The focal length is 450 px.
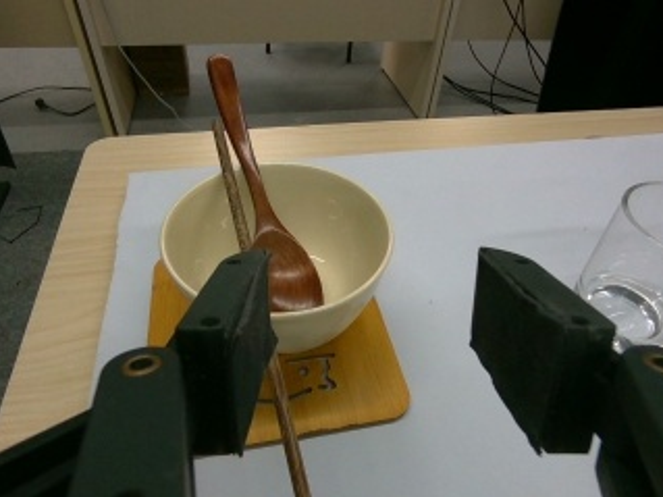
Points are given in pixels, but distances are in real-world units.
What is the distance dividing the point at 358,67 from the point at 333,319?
224.2cm

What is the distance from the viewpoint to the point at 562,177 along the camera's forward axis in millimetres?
415

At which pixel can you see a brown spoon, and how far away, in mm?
[281,271], 251 mm

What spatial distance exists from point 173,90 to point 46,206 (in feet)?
2.70

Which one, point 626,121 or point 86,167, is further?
point 626,121

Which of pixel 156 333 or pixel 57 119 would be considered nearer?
pixel 156 333

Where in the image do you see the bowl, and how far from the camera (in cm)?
(354, 271), 27.5 cm

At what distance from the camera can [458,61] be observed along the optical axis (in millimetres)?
2350

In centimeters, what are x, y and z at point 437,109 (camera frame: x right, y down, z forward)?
(45.8, -60.1, 194.2)

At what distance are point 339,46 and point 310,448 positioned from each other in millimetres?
2496

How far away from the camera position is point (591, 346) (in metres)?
0.07

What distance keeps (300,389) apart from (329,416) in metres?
0.02

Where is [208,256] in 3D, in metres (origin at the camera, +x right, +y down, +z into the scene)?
(-0.074, 0.005, 0.272)

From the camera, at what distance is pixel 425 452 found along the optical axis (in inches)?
8.90

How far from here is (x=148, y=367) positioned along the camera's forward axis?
66 mm

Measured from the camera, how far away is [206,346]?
0.07m

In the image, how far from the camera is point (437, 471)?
0.721 ft

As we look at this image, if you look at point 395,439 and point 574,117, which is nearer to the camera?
point 395,439

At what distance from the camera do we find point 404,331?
0.917 feet
